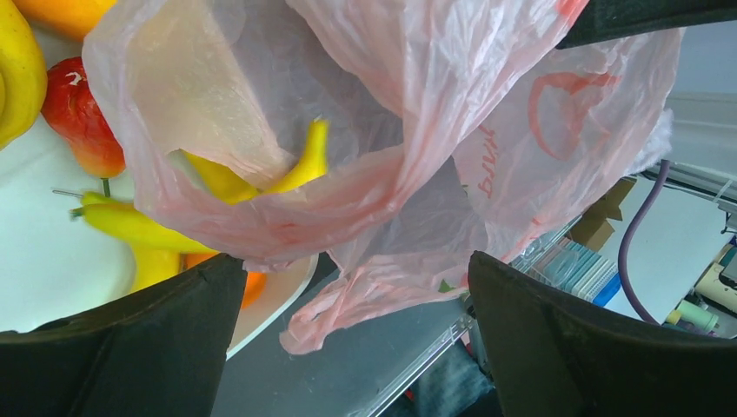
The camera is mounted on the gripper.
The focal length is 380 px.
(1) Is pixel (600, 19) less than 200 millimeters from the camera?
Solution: yes
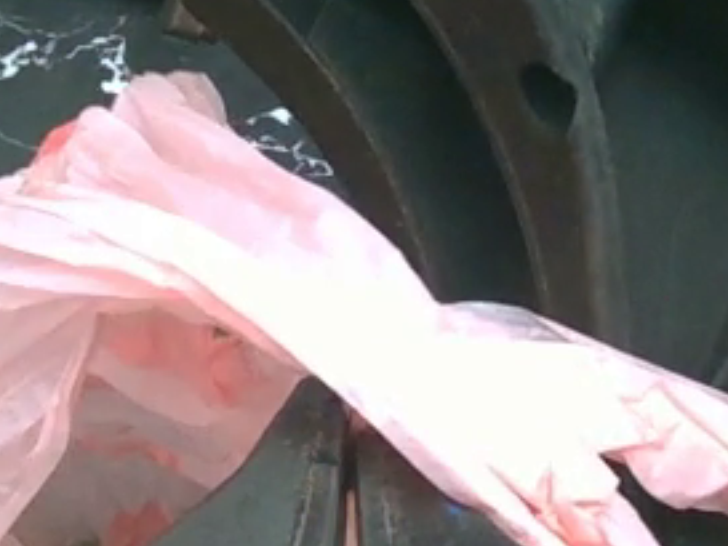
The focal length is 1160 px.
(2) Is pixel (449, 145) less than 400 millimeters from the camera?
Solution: yes
